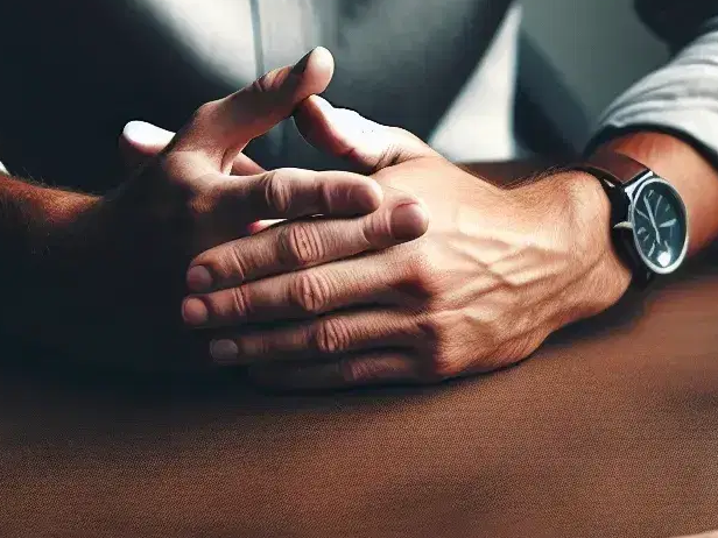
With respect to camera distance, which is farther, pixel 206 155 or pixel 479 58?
pixel 479 58

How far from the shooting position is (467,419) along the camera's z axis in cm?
86

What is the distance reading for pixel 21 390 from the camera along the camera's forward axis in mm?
884

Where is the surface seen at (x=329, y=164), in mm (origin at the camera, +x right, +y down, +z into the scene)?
(-24, -85, 1401)

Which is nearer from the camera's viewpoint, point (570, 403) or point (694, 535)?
point (694, 535)

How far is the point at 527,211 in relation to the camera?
1.01 m

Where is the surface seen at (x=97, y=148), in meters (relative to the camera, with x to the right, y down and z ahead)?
(-0.22, -0.10, 1.47)

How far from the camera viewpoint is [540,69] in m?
1.51

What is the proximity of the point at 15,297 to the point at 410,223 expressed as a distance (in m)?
0.22

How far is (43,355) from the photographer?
93cm

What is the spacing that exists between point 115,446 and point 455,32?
722 mm

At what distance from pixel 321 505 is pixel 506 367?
0.19m

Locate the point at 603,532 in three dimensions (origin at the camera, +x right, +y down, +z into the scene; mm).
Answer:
(106, 115, 741)

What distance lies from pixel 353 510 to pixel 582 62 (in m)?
1.83

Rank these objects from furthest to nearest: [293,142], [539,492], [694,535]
[293,142] > [539,492] > [694,535]

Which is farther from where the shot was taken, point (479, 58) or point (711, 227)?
point (479, 58)

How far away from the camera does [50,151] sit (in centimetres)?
147

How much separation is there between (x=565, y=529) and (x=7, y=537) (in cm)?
24

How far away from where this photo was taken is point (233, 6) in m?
1.41

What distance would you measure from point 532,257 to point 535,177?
0.46 feet

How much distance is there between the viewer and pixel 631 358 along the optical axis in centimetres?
92

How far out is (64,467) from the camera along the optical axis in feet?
2.64

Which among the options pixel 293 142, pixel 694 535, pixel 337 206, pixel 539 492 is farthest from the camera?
pixel 293 142
